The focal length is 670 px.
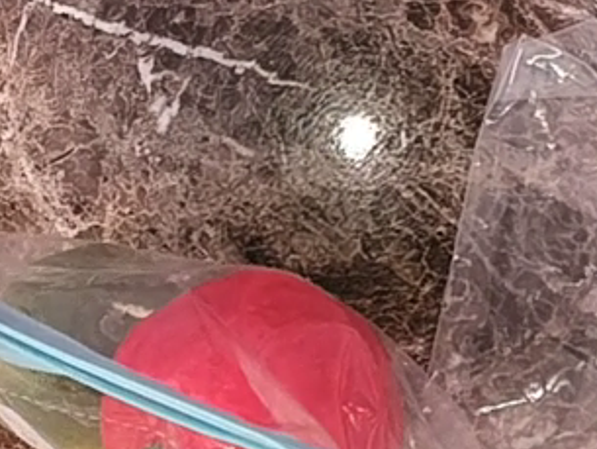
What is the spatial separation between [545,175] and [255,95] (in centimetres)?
12.3

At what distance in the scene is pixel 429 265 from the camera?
9.08 inches

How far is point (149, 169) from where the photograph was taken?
0.287 metres

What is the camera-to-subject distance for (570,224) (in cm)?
21.4

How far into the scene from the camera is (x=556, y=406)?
0.202m

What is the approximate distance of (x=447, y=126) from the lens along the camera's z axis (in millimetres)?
240

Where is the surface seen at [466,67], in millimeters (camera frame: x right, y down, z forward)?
(63, -59, 242)

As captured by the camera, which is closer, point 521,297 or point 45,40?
point 521,297

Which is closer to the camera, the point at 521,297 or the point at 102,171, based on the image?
the point at 521,297

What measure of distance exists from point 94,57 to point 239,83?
0.089 meters

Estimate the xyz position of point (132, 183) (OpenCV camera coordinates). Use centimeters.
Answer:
(-7.3, -1.7, 28.9)

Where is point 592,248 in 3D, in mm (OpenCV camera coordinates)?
(98, 9, 209)

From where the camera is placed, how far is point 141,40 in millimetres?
309

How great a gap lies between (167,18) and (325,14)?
8.2cm

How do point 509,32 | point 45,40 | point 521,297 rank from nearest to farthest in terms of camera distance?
point 521,297 < point 509,32 < point 45,40

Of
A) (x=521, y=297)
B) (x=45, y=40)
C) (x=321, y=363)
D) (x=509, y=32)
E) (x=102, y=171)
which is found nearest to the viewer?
(x=321, y=363)

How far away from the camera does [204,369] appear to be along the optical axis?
0.508ft

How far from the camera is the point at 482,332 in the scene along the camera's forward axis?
217 millimetres

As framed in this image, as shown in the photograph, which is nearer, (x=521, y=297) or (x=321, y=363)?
(x=321, y=363)

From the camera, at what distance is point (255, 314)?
0.541ft

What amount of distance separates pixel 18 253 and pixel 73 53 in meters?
0.105

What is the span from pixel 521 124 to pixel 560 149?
1.9 cm
